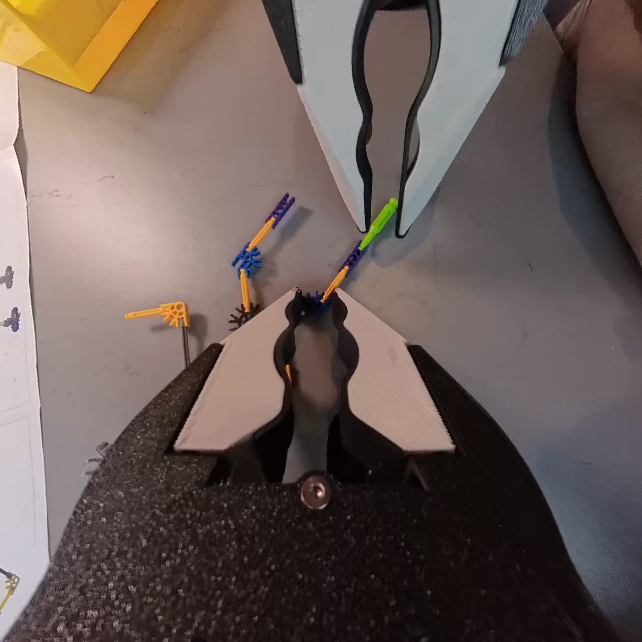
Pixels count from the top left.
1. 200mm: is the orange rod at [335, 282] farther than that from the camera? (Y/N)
N
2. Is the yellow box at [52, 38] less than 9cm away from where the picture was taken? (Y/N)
N
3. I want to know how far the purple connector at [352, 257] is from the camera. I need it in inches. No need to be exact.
6in
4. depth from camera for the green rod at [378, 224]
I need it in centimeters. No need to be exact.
15cm
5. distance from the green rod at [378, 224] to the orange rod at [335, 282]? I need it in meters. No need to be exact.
0.04m
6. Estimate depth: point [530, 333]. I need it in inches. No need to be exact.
6in
